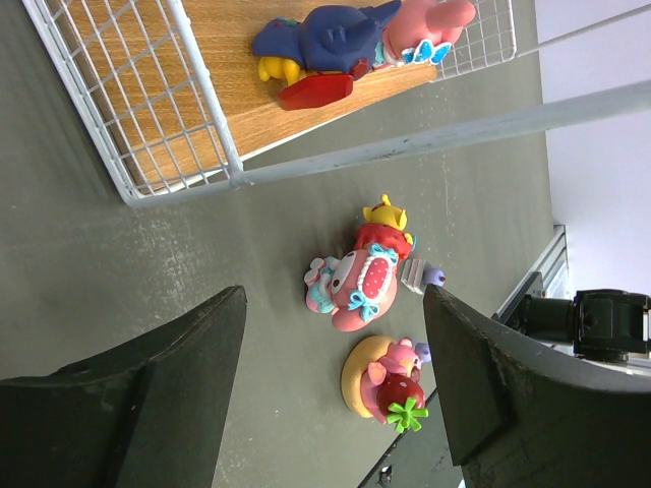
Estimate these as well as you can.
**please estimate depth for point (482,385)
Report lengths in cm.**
9.0

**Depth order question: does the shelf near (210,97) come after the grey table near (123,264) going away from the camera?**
nope

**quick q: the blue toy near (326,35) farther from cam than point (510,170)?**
nope

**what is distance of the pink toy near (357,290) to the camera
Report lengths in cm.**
21.4

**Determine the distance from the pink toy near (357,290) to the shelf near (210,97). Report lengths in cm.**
13.3

